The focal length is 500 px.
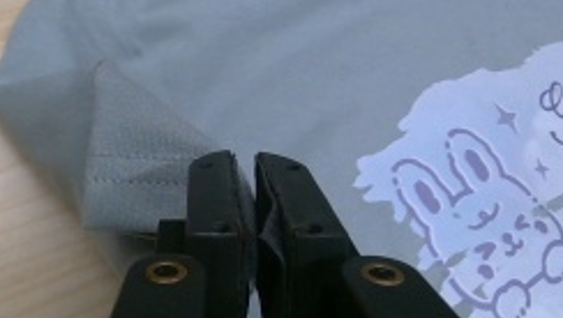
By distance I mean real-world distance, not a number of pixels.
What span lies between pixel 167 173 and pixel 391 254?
4.12 inches

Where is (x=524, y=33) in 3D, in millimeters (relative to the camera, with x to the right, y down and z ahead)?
(116, -61, 266)

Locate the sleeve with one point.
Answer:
(144, 164)

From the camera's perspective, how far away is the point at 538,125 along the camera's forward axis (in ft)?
0.80

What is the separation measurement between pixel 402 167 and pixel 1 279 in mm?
155

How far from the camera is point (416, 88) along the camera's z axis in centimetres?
23.0

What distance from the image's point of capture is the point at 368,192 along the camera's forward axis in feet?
0.66

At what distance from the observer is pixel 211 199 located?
0.302 ft

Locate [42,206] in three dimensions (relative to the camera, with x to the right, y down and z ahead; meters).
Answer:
(-0.079, 0.016, 0.157)

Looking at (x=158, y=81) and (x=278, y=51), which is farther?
(x=278, y=51)

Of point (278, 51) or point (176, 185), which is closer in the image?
point (176, 185)

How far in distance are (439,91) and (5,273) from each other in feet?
0.62

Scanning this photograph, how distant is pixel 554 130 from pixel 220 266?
8.42 inches

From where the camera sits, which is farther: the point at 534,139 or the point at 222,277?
the point at 534,139

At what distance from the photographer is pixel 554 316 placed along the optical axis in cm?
20.9

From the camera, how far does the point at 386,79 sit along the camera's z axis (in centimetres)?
22.6

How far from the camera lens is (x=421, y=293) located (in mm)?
72

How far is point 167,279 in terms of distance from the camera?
0.07m
